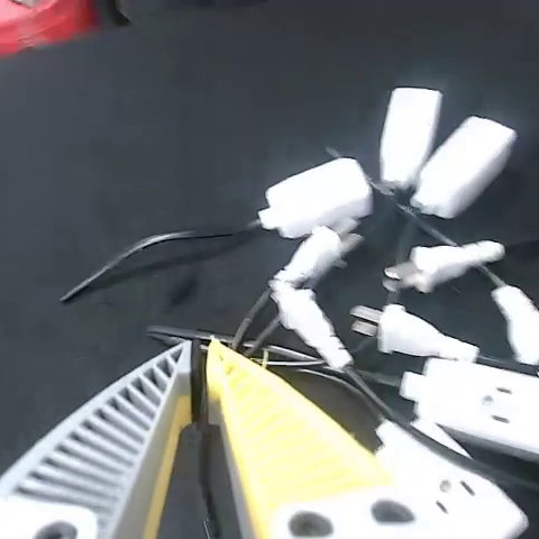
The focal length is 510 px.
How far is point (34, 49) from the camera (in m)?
0.368
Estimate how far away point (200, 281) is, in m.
0.265
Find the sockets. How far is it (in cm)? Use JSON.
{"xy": [484, 407], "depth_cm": 19.3}
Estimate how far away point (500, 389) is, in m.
0.194
